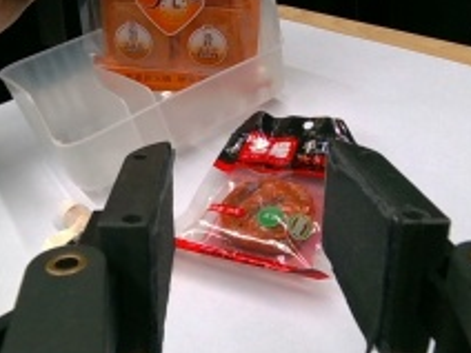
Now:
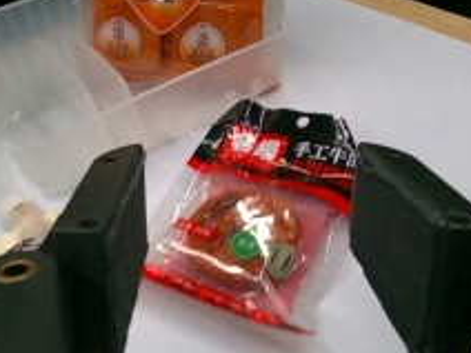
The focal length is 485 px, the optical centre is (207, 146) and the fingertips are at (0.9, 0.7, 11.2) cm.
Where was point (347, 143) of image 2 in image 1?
[347, 138]
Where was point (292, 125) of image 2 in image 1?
[299, 128]
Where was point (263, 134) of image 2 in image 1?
[275, 138]
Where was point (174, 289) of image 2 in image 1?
[214, 256]
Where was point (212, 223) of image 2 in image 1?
[240, 204]
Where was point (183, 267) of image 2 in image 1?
[219, 240]
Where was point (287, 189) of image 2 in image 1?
[300, 176]
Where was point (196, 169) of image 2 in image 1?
[221, 169]
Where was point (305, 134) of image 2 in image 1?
[311, 134]
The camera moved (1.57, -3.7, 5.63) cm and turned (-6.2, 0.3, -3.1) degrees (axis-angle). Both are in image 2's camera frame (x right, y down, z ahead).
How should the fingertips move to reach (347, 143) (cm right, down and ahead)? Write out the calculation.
Same point in image 1: (347, 138)
Lens distortion: small
With the camera's turn undone = (347, 138) rotated by (6.2, -0.3, 3.1) degrees = (347, 93)
Parallax in y = 93 - 143 = -50 px
Pixels from centre = 93 - 146 = -53 px
Depth = (focal length * move down - pixels from centre * move ahead) / parallax = (485 * (-3.7) - (-53) * 5.63) / (-50) = (-1794.5 - (-298.39)) / (-50) = -1496.11 / (-50) = 29.9 cm
Right of the camera = (x - centre x) * depth / focal length = (347 - 207) * 29.9 / 485 = 8.6 cm
Down from the camera = (y - centre y) * depth / focal length = (143 - 146) * 29.9 / 485 = -0.2 cm
Offset = (right, down, depth) - fingertips = (8.6, -0.2, 29.9) - (0.9, 0.7, 11.2) = (7.7, -0.9, 18.7) cm
Would closing now pinch that exact spot? no
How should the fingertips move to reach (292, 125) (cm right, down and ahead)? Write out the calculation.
Same point in image 1: (299, 128)
Lens distortion: small
With the camera's turn undone = (299, 128) rotated by (6.2, -0.3, 3.1) degrees = (299, 80)
Parallax in y = 80 - 125 = -45 px
Pixels from centre = 80 - 146 = -66 px
Depth = (focal length * move down - pixels from centre * move ahead) / parallax = (485 * (-3.7) - (-66) * 5.63) / (-45) = (-1794.5 - (-371.58)) / (-45) = -1422.92 / (-45) = 31.6 cm
Right of the camera = (x - centre x) * depth / focal length = (292 - 207) * 31.6 / 485 = 5.5 cm
Down from the camera = (y - centre y) * depth / focal length = (125 - 146) * 31.6 / 485 = -1.4 cm
Offset = (right, down, depth) - fingertips = (5.5, -1.4, 31.6) - (0.9, 0.7, 11.2) = (4.6, -2.1, 20.4) cm
Would closing now pinch that exact spot? no
